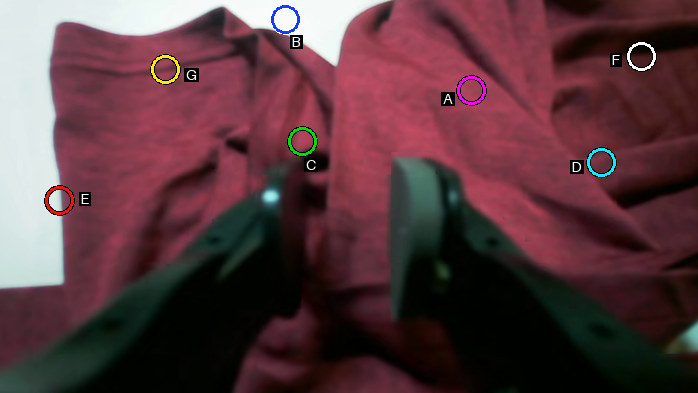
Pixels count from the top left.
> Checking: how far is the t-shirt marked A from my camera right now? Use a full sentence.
The range from the camera to the t-shirt marked A is 0.146 metres.
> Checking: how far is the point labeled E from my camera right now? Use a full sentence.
Looking through the camera, the point labeled E is about 0.146 metres away.
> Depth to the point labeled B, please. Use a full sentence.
The point labeled B appears at a camera distance of 0.190 metres.
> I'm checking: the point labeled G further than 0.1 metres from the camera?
yep
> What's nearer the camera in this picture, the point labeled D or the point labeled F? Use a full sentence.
In the depth comparison of the point labeled D and the point labeled F, the closer one is the point labeled D.
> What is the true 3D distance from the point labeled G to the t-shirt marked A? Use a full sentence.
The estimated distance from the t-shirt marked A to the point labeled G is 0.134 metres.
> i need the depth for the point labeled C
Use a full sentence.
In this image, the depth of the point labeled C is roughly 0.137 metres.
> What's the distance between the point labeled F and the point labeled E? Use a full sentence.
A straight line from the point labeled F to the point labeled E would be 0.275 metres long.
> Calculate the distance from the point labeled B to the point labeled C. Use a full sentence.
The point labeled B and the point labeled C are 0.087 metres apart.
